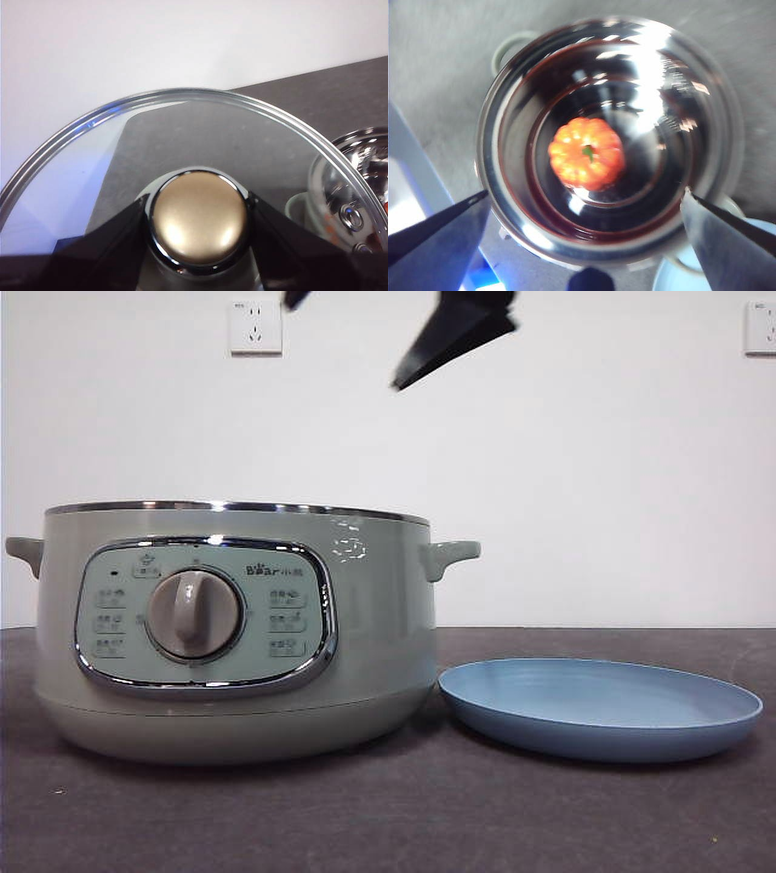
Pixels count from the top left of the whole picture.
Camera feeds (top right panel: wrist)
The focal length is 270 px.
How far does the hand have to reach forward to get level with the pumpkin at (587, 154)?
138 millimetres
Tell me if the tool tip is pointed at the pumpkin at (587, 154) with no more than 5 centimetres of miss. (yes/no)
yes
